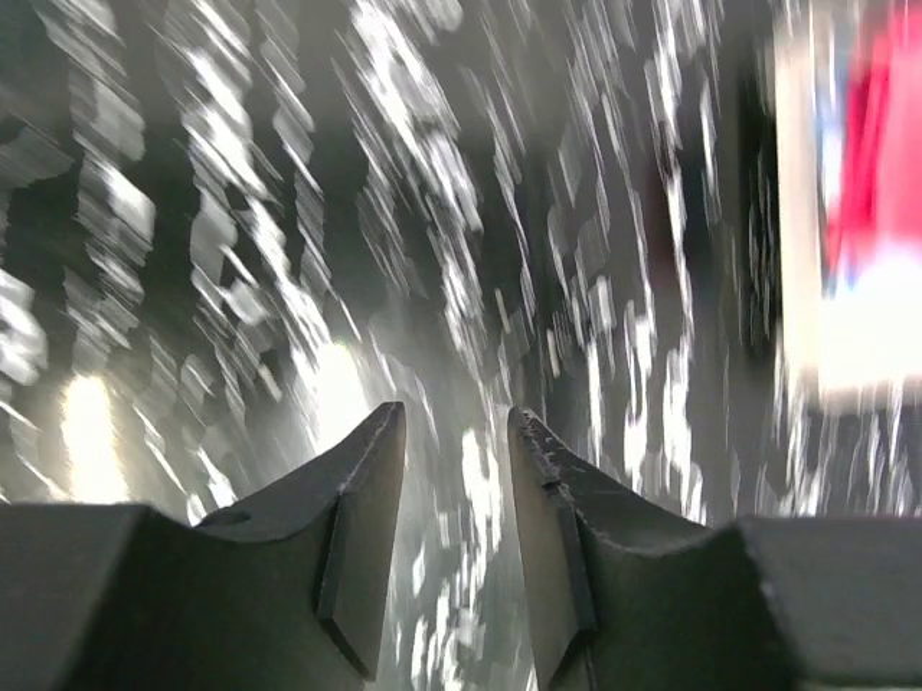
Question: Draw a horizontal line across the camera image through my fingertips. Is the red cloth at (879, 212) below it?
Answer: No.

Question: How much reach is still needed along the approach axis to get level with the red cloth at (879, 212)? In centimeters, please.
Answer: Roughly 26.3 cm.

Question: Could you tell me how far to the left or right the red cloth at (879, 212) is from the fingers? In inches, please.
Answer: Something like 12.1 in to the right.

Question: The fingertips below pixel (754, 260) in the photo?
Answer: Yes.

